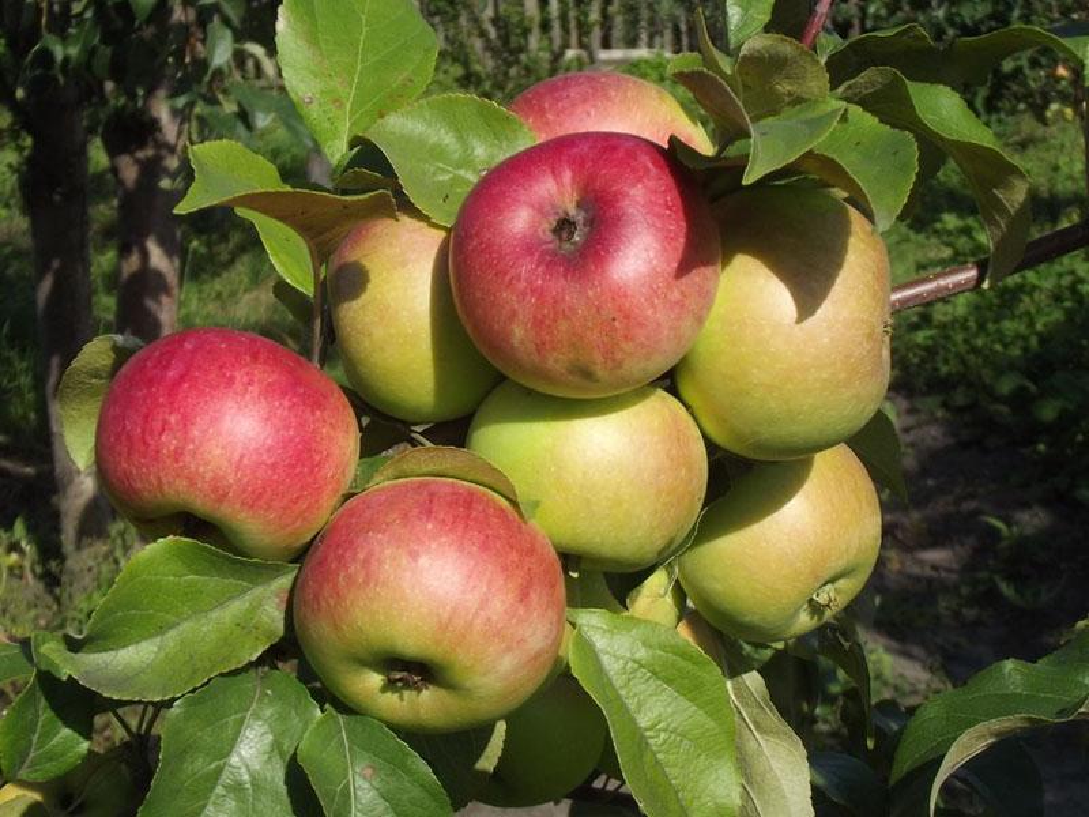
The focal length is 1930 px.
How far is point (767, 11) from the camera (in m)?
0.584
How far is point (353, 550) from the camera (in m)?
0.526
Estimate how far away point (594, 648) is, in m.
0.555
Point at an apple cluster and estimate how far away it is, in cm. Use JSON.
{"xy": [549, 415], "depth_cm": 54.4}
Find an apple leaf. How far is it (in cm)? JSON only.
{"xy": [177, 622], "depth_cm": 54.4}
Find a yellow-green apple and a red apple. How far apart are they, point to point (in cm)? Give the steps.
Yellow-green apple: pixel (791, 326), depth ≈ 53.8 cm
Red apple: pixel (584, 264), depth ≈ 52.3 cm
Difference across the image ≈ 6.0 cm
Depth difference = 53.8 − 52.3 = 1.5 cm
Straight-line distance = √(difference across the image² + depth difference²) = √(6.0² + 1.5²) = 6.2 cm
